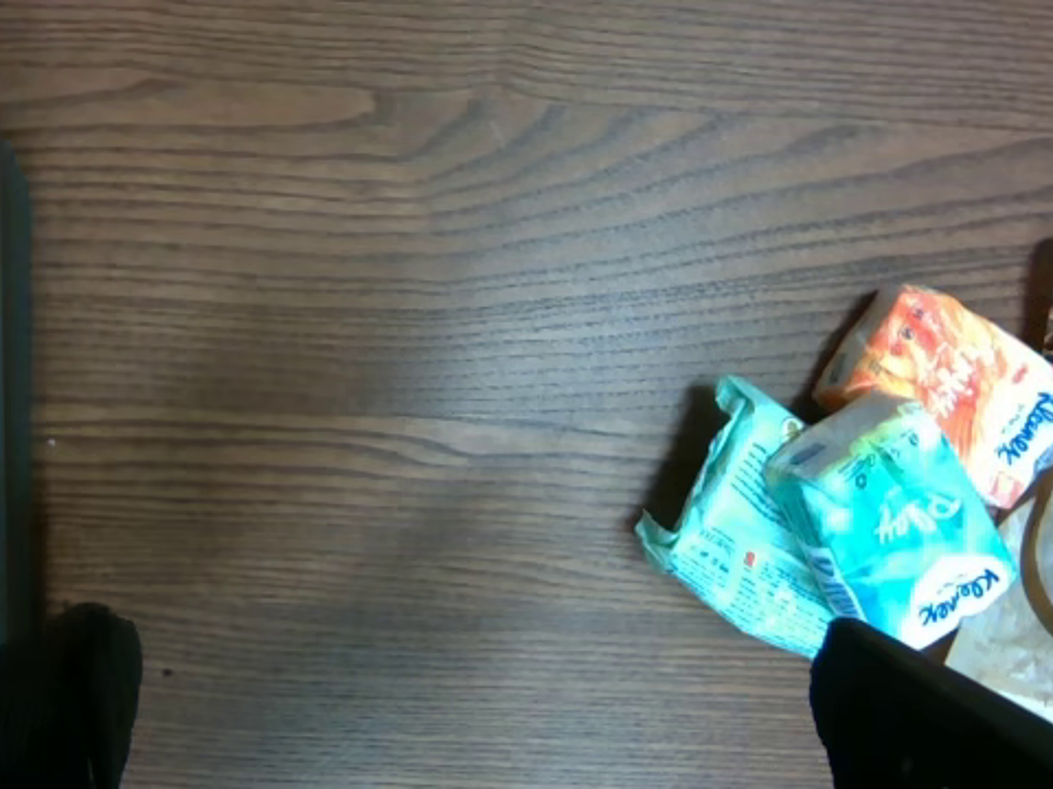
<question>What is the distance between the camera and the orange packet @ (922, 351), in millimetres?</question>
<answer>251 millimetres</answer>
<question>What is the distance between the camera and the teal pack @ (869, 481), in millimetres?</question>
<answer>219 millimetres</answer>
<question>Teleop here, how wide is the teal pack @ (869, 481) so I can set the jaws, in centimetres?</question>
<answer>5.5 centimetres</answer>
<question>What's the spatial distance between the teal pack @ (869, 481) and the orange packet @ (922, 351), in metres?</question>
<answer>0.064 metres</answer>
